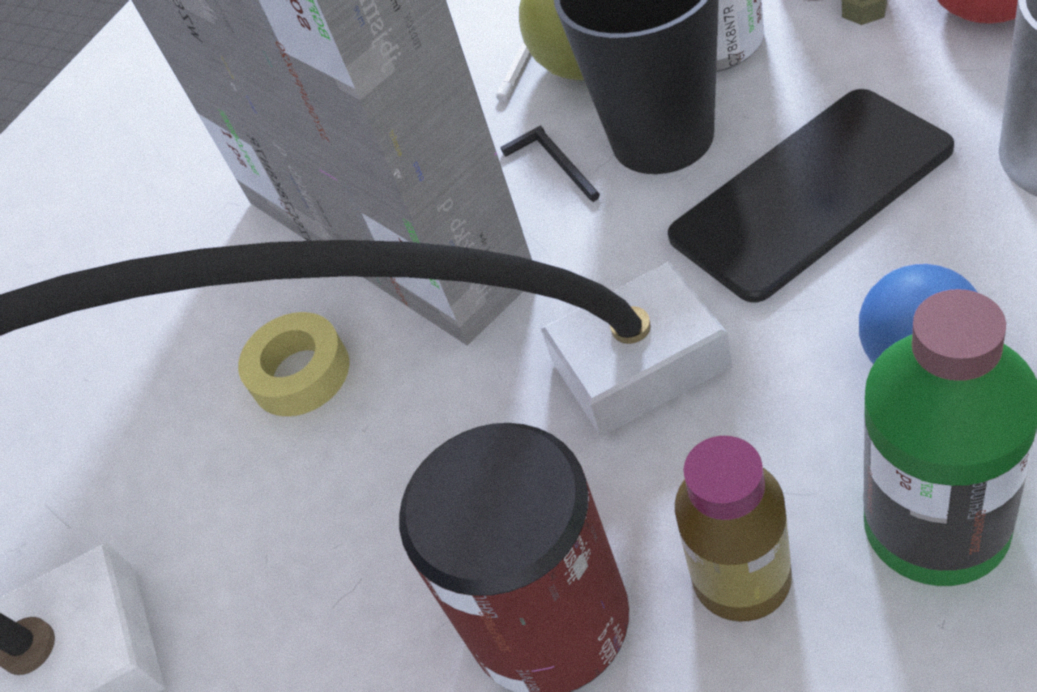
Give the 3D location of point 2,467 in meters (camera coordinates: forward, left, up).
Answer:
(0.651, 0.292, -0.068)

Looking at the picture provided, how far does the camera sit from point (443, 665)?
1.696 feet

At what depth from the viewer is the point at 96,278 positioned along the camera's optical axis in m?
0.395

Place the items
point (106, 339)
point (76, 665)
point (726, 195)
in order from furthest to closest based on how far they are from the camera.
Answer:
point (106, 339)
point (726, 195)
point (76, 665)

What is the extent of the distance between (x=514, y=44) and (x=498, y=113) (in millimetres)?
68

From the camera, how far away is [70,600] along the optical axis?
547 millimetres

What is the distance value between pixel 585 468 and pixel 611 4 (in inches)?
10.65

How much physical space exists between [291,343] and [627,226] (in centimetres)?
20.1

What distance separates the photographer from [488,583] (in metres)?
0.414

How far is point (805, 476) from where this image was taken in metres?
0.532

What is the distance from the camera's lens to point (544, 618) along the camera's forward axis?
43.6 cm

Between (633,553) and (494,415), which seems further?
(494,415)

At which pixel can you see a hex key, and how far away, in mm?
[556,156], 692 mm

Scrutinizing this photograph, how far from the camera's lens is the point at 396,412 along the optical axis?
2.001 ft

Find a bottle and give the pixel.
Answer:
(733, 530)

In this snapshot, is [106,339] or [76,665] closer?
[76,665]

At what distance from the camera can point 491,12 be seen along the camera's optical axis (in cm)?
80.4

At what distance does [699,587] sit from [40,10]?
2.188 m

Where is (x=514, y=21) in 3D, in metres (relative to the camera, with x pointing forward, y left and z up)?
(0.792, 0.003, 0.223)
